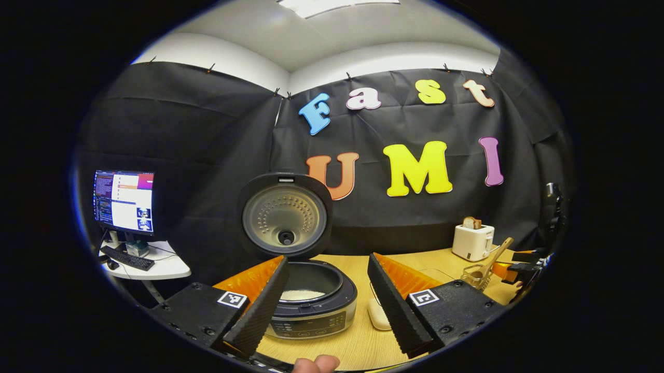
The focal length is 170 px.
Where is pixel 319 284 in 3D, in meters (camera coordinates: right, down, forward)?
(-0.025, 0.257, 0.324)

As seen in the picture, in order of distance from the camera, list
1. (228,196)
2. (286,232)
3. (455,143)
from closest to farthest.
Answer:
(286,232), (455,143), (228,196)

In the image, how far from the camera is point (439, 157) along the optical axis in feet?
2.131

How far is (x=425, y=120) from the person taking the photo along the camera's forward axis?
2.250ft

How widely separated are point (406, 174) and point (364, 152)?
25.6 centimetres

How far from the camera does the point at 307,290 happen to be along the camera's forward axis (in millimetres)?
325

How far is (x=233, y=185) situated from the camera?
85.3cm

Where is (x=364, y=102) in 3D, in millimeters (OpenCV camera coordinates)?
(207, -580, 851)

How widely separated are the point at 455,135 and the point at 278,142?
107.8 cm

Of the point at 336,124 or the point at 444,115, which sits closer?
the point at 444,115

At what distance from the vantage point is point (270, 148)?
106.3 centimetres

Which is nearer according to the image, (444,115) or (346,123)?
(444,115)

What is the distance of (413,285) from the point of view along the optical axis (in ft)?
0.258

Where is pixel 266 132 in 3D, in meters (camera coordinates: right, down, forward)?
(-0.451, -0.439, 1.037)

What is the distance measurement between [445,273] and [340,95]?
3.994 ft

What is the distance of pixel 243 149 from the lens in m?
0.903

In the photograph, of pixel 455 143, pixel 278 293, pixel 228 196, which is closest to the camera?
pixel 278 293

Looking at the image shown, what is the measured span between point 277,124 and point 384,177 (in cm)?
88.0

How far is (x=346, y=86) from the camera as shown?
91.8cm

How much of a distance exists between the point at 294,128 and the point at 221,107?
534mm

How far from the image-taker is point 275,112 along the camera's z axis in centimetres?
110.1

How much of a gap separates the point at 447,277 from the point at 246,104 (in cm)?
147.7

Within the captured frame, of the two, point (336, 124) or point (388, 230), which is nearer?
point (388, 230)
